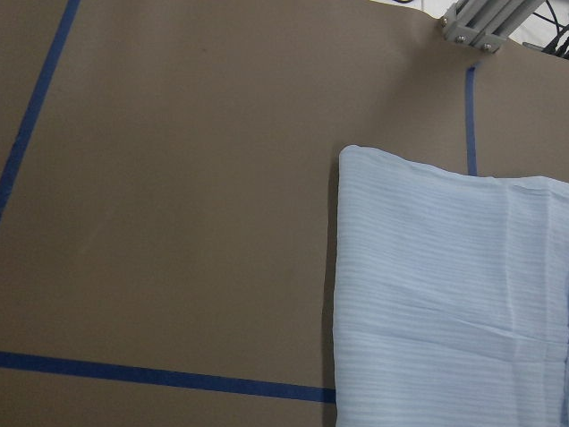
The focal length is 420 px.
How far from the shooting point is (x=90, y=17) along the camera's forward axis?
14.60 inches

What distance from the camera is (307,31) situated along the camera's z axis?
422 mm

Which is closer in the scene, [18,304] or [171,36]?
[18,304]

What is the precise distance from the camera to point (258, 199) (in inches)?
13.84

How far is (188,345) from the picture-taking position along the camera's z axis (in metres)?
0.302

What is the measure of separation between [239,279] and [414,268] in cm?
15.3

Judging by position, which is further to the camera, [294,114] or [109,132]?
[294,114]

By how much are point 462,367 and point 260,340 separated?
0.565 ft

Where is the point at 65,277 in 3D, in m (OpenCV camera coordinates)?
(-0.157, 0.046, 0.299)

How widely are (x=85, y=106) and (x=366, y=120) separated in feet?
0.823

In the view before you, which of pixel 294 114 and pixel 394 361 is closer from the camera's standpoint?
pixel 394 361

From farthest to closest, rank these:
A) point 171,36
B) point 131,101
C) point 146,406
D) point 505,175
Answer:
point 505,175 > point 171,36 > point 131,101 > point 146,406

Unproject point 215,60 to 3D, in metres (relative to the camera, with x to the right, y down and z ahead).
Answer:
(-0.064, -0.142, 0.386)

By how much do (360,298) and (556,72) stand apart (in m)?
0.373

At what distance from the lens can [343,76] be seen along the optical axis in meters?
0.414

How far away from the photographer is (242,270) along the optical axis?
32.9cm

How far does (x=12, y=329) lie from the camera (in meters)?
0.281

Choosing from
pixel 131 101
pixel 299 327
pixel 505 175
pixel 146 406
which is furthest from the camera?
pixel 505 175

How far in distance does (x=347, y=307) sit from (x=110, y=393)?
0.604 ft

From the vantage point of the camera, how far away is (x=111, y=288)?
30.3 centimetres

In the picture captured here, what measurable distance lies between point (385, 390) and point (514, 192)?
0.239m

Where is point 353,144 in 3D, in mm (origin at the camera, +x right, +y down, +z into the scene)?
(65, -65, 391)

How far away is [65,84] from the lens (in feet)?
1.133
